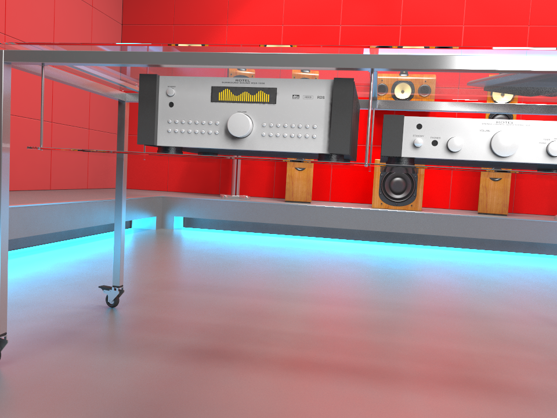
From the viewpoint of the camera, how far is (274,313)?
5.52 feet

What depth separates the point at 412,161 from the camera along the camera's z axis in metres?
1.01

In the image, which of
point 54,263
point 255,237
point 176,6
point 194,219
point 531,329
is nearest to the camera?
point 531,329

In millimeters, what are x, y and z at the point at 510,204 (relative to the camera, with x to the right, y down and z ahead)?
(1896, -35, 4193)

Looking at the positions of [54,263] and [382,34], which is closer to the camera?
[54,263]

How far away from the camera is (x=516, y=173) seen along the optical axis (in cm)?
93

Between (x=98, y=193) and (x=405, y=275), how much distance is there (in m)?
2.40

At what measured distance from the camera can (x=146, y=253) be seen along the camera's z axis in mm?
2720

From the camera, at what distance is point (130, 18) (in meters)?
4.73

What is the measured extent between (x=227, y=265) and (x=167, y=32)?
2954mm

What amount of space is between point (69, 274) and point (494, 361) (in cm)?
162

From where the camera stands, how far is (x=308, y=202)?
3.97 meters

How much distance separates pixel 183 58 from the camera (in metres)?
0.99

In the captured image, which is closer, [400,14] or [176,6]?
[400,14]

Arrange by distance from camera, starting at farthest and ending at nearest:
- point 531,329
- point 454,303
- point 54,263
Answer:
point 54,263, point 454,303, point 531,329

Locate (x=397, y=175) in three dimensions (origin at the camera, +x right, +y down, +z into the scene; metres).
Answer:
(0.87, -0.24, 3.76)

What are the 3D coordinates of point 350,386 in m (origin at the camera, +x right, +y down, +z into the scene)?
(0.16, 0.39, 1.12)

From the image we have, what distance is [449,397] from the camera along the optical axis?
3.55ft

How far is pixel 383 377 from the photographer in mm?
1176

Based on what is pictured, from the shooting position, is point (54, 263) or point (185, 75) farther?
point (54, 263)

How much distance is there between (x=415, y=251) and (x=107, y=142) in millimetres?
2862

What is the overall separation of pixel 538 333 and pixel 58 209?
2235mm

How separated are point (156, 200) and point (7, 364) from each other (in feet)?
8.95
